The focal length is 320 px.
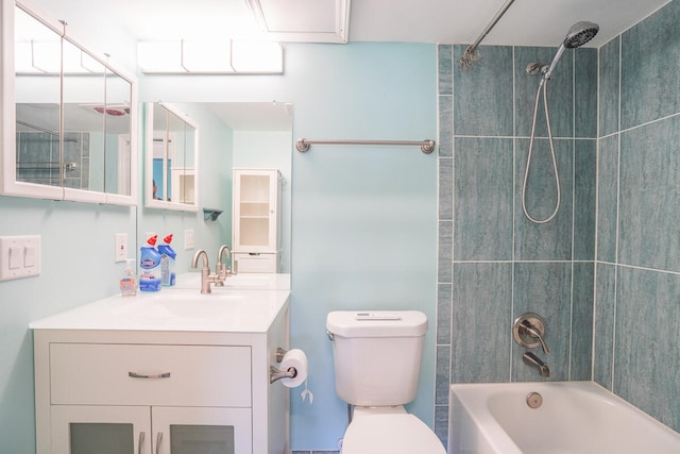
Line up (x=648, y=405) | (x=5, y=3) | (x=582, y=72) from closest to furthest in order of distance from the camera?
(x=5, y=3)
(x=648, y=405)
(x=582, y=72)

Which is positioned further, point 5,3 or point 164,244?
point 164,244

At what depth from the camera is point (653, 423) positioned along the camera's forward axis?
4.10 feet

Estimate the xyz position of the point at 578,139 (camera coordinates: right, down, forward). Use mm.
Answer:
(1158, -423, 1543)

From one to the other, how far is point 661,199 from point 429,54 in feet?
3.73

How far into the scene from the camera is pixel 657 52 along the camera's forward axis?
126 centimetres

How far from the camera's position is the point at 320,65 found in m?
1.53

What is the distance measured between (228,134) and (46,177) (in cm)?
70

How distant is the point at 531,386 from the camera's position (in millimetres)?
1532

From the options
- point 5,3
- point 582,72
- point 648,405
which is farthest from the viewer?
point 582,72

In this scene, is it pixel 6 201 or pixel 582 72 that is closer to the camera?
pixel 6 201

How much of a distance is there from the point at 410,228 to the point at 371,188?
0.89 ft

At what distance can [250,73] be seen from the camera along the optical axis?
155 cm

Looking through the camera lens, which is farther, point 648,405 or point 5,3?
point 648,405

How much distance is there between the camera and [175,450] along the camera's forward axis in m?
1.02

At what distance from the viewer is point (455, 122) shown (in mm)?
1534

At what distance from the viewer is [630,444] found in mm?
1304

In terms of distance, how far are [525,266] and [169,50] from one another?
2.00 metres

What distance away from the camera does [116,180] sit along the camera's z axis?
53.1 inches

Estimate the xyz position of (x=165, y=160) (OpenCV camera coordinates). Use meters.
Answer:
(-0.86, -0.33, 1.56)

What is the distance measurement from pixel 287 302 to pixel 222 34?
1.30 meters

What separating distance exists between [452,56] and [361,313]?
130 cm

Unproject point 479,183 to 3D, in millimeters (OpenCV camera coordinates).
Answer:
(675, -210, 1535)
